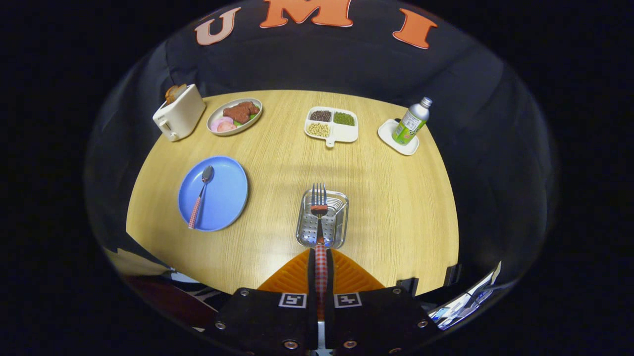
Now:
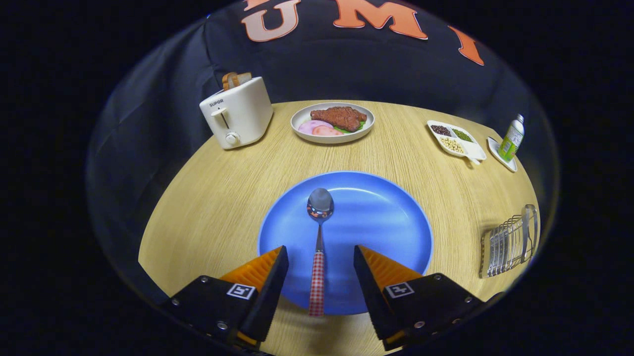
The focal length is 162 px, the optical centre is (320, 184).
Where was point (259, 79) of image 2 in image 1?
[192, 87]
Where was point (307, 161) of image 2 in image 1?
[211, 148]
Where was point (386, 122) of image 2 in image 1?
[276, 112]
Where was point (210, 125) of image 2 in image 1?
[160, 128]
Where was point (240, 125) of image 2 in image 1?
[177, 127]
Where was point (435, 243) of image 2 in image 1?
[257, 203]
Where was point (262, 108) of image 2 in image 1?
[192, 111]
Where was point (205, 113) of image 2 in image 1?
[156, 123]
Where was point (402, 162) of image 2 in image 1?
[264, 146]
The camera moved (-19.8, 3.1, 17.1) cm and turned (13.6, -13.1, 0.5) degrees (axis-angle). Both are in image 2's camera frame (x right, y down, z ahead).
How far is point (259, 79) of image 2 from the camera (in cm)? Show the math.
In image 1: (192, 87)
Lens distortion: too large to triangulate
Estimated depth ~ 29.9 cm
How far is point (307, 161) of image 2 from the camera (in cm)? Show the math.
In image 1: (211, 148)
Lens distortion: too large to triangulate
Estimated depth ~ 29.0 cm
